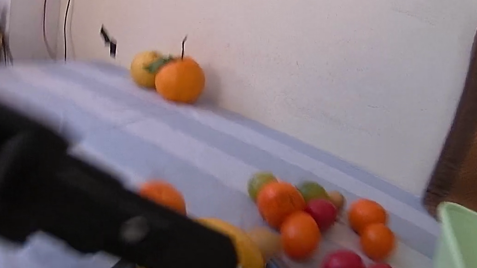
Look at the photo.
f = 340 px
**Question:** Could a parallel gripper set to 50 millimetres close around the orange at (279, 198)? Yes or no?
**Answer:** Yes

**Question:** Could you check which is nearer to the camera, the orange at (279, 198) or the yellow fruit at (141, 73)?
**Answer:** Should be the orange.

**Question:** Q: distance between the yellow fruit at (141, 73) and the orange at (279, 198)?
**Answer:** It's about 40.3 centimetres.

